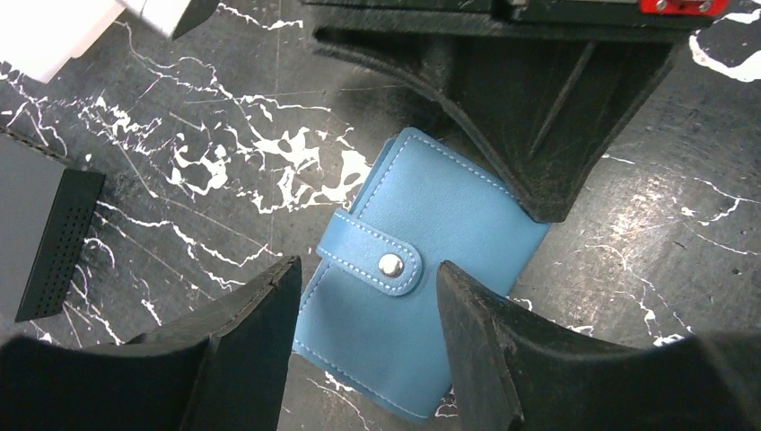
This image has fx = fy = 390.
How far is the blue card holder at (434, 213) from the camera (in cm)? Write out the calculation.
True size ≈ 10.5 cm
Edge pixels: (341, 380), (477, 165)
Apparent size = √((477 − 341)² + (380 − 165)²) = 254 px
Distance from the camera = focal length × true size ÷ apparent size = 390 × 10.5 ÷ 254 = 16.1 cm
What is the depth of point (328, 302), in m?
0.164
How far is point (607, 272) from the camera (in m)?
0.162
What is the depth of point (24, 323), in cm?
26.3
